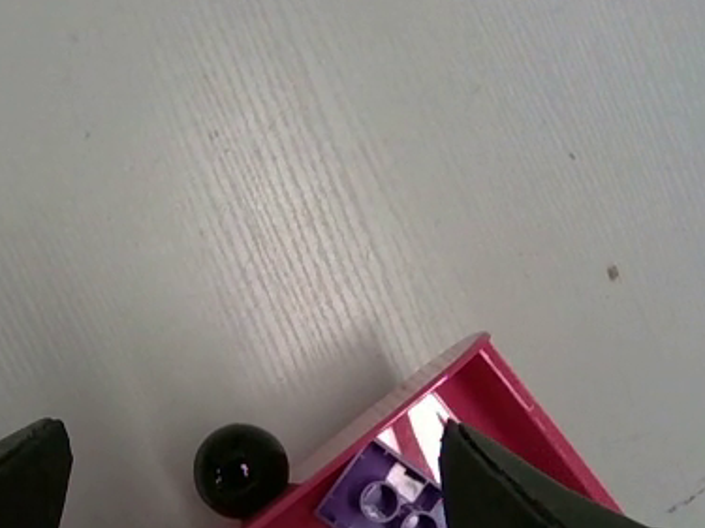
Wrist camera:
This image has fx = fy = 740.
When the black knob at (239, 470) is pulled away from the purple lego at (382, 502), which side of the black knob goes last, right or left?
Right.

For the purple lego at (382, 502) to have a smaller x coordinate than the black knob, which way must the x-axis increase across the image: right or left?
Left.

